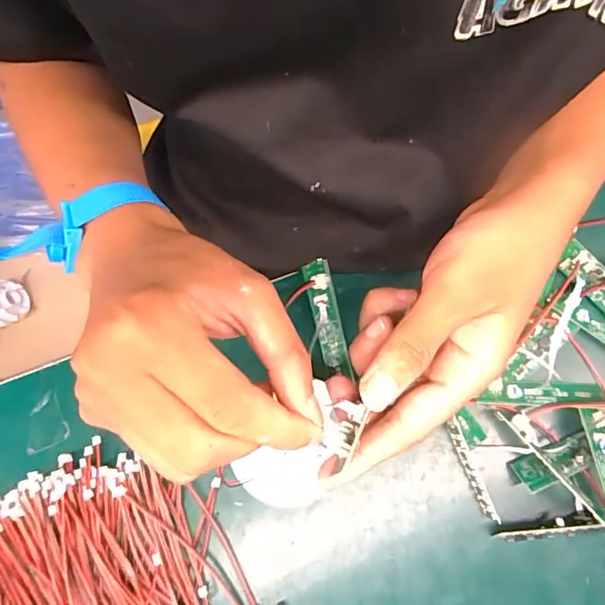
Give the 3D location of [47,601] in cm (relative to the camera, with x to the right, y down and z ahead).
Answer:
(-13.6, 16.2, 28.6)

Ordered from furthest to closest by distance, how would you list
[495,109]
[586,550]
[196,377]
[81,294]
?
[81,294] → [586,550] → [495,109] → [196,377]

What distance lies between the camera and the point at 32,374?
345 millimetres

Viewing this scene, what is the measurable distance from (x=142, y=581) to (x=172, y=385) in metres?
0.192

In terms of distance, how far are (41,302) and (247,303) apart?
770 millimetres

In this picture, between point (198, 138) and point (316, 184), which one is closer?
point (316, 184)

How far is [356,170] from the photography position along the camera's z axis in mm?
305

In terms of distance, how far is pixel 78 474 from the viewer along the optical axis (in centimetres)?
31.0

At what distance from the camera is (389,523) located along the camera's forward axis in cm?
30.0

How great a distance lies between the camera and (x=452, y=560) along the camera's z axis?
0.955ft

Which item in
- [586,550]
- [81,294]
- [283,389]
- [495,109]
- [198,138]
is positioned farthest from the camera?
[81,294]

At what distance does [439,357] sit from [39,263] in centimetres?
83.3

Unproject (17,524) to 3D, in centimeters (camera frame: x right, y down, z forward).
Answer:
(-15.9, 12.5, 29.7)

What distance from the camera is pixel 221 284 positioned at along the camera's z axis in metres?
0.197

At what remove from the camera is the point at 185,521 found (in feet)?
1.014

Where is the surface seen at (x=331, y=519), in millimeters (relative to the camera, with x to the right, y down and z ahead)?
(20, 134, 304)

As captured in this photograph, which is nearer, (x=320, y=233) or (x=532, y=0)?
(x=532, y=0)

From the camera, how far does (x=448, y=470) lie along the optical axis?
0.985 feet

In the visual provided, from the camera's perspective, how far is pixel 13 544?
11.64 inches

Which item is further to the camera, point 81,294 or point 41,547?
point 81,294

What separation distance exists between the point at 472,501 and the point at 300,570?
0.113 m

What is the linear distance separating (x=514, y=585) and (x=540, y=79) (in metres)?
0.291

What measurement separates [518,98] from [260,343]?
19.3 cm
